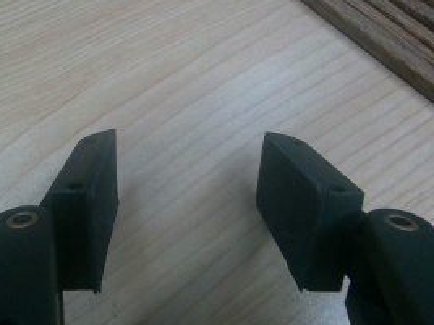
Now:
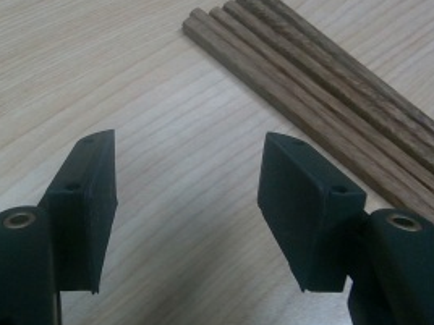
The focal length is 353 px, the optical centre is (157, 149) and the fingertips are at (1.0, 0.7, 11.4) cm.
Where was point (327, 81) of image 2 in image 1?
out of view
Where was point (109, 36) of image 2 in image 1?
out of view
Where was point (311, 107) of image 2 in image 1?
out of view
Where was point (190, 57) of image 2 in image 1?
[305, 24]
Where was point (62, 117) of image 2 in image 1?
[160, 88]
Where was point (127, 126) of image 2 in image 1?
[235, 103]
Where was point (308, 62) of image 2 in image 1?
out of view
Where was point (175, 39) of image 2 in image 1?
[286, 3]
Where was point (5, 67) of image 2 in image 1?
[92, 29]
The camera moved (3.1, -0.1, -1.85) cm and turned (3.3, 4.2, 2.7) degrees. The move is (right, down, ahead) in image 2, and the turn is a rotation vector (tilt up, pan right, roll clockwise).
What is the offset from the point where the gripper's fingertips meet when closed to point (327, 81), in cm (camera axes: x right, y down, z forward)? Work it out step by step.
Match in image 1: out of view, so can't triangulate
Estimated depth ≈ 15.0 cm
Right of the camera = (x - centre x) × depth / focal length = (327 - 157) × 15.0 / 353 = 7.2 cm
Down from the camera = (y - centre y) × depth / focal length = (81 - 149) × 15.0 / 353 = -2.9 cm
Offset = (right, down, depth) - fingertips = (7.2, -2.9, 15.0) - (1.0, 0.7, 11.4) = (6.2, -3.6, 3.6) cm
Between the fingers? no
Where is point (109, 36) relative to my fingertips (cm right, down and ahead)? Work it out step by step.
Match in image 1: out of view, so can't triangulate
Estimated depth ≈ 17.1 cm
Right of the camera = (x - centre x) × depth / focal length = (109 - 157) × 17.1 / 353 = -2.3 cm
Down from the camera = (y - centre y) × depth / focal length = (36 - 149) × 17.1 / 353 = -5.5 cm
Offset = (right, down, depth) - fingertips = (-2.3, -5.5, 17.1) - (1.0, 0.7, 11.4) = (-3.3, -6.2, 5.7) cm
Between the fingers? no
